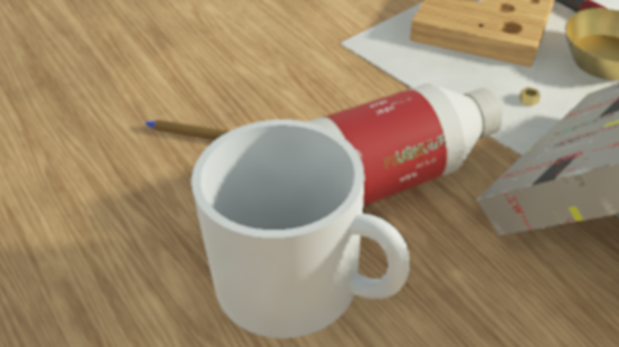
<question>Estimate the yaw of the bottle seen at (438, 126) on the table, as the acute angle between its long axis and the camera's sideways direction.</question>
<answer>26°.</answer>
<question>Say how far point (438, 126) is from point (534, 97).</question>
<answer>0.121m.</answer>
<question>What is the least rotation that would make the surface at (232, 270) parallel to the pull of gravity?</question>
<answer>1°.</answer>
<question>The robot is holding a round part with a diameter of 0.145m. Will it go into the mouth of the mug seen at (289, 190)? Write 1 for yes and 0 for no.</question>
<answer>0</answer>
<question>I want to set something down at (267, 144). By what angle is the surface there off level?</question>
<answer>89°.</answer>
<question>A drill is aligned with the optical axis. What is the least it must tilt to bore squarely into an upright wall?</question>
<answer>43°.</answer>
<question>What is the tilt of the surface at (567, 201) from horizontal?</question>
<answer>90°.</answer>
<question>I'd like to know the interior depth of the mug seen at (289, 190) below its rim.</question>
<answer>0.074m.</answer>
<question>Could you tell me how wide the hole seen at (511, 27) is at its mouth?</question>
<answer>0.018m.</answer>
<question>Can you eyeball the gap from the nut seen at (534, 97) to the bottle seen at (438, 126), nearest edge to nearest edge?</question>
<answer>0.052m.</answer>
